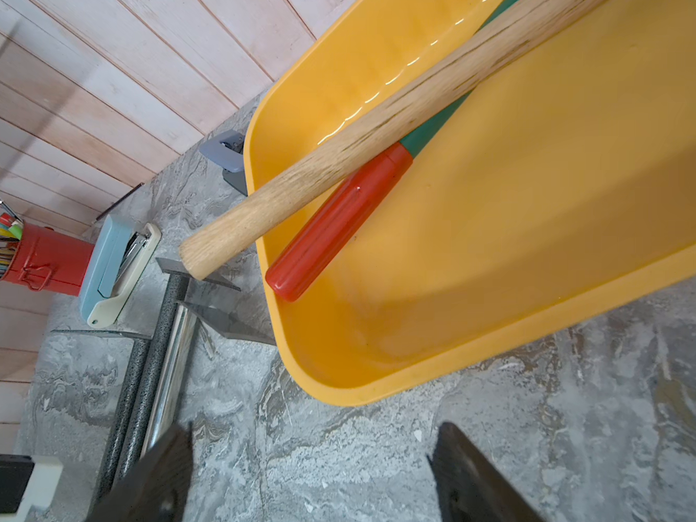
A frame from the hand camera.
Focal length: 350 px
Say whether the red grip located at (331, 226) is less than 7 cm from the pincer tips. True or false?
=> False.
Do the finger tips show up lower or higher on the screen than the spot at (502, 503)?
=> Higher.
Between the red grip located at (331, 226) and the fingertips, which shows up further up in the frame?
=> The red grip located at (331, 226).
